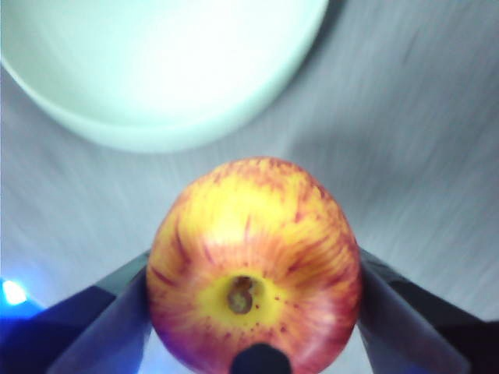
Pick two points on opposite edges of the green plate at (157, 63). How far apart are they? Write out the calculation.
True size ~ 15.1 cm
Edges: (12, 76), (290, 76)
Size in the image = 290 - 12 = 278 px
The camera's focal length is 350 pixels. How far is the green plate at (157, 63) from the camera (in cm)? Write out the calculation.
Depth = focal length * true size / size in the image = 350 * 15.1 / 278 = 19.0 cm
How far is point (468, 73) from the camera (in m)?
0.192
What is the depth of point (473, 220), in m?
0.202
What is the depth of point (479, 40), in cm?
18.9
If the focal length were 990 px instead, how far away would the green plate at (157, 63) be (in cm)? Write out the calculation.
Depth = focal length * true size / size in the image = 990 * 15.1 / 278 = 53.8 cm
